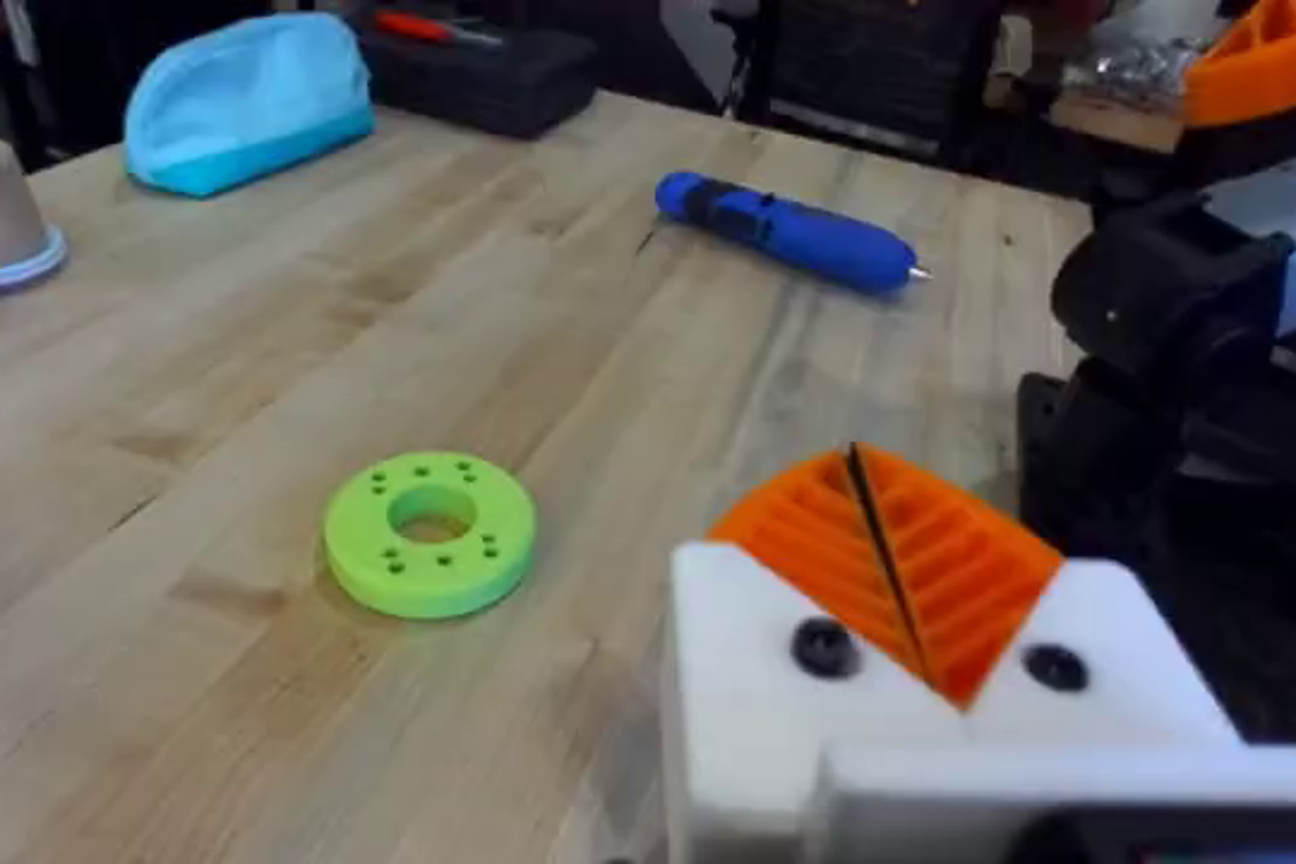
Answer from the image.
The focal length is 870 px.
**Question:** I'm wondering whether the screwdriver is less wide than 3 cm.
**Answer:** No

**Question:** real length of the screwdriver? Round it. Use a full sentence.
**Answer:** In the real world, the longest dimension of the screwdriver is about 21 cm.

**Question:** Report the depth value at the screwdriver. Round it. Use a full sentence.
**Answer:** The range from the camera to the screwdriver is 63 cm.

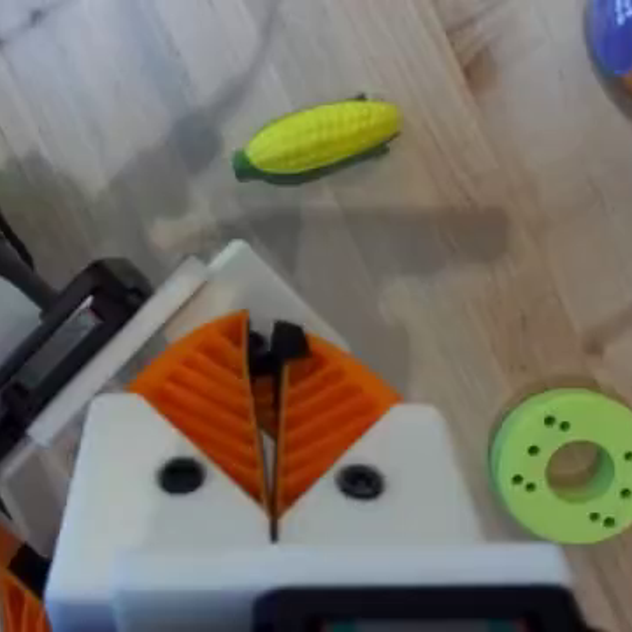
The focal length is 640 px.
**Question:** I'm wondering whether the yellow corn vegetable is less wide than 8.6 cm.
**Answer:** Yes

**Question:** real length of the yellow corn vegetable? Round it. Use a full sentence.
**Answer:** In the real world, the longest dimension of the yellow corn vegetable is about 9 cm.

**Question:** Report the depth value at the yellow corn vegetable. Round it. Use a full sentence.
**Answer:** The range from the camera to the yellow corn vegetable is 33 cm.

